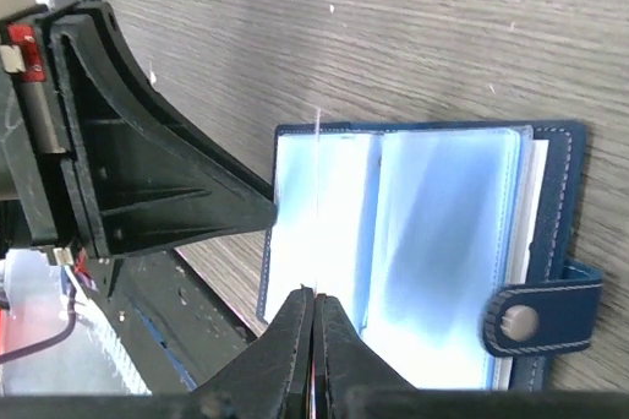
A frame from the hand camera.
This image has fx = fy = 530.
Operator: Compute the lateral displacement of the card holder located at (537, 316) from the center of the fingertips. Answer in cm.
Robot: Right by 6.0 cm.
